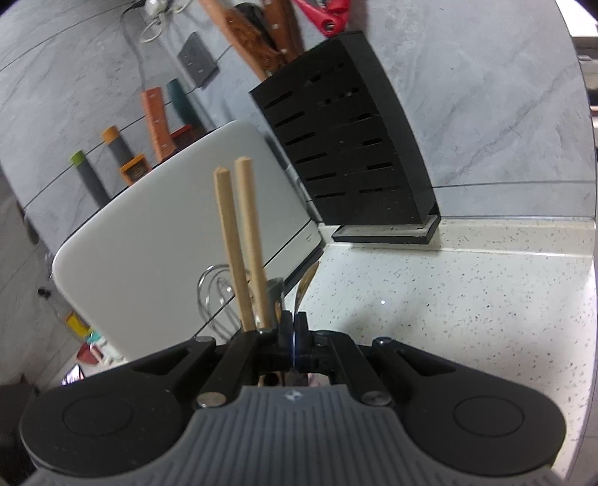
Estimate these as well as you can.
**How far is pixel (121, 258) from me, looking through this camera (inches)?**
roughly 11.6 in

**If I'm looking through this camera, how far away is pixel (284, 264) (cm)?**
roughly 45.8 cm

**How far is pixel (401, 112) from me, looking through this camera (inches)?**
roughly 10.4 in

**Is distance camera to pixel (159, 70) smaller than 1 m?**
yes

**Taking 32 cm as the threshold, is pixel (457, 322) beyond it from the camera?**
no

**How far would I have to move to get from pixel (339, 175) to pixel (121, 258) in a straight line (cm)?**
roughly 28.8 cm

